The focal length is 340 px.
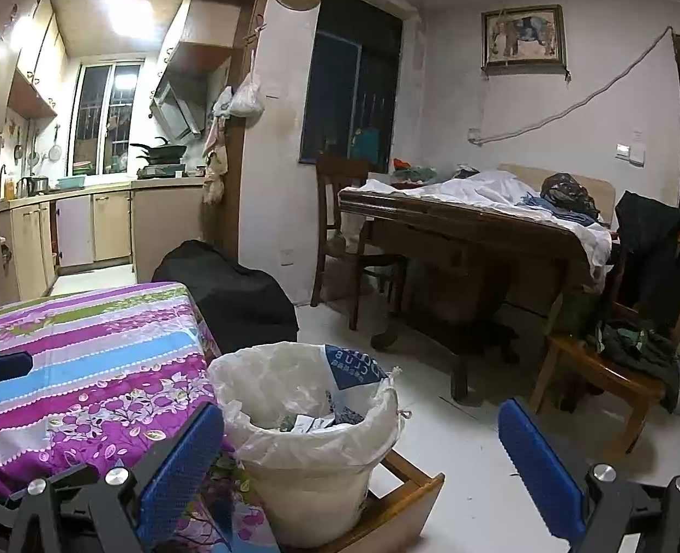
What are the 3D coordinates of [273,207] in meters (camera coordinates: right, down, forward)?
(-0.373, -0.388, 1.825)

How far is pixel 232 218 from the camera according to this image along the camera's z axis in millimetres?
1742

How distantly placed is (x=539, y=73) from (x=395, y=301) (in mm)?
1686

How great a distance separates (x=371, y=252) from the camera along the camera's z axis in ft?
6.190

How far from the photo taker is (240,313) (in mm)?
1398

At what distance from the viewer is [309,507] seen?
1.126 ft

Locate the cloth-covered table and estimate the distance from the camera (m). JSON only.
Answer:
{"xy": [85, 355], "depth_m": 0.388}

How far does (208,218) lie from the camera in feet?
6.159

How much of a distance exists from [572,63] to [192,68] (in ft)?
8.021

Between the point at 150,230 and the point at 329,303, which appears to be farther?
the point at 329,303

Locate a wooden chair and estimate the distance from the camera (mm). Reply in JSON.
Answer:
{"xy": [609, 372], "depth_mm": 619}

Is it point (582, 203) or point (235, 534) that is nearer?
point (235, 534)

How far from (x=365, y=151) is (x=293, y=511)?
2.219 metres

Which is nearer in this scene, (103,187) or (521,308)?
(521,308)

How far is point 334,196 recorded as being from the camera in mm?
2009

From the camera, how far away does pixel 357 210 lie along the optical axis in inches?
44.76

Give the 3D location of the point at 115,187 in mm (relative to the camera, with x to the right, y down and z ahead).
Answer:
(-2183, -919, 2634)

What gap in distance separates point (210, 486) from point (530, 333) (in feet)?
5.548

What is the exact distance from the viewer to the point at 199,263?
1.575m
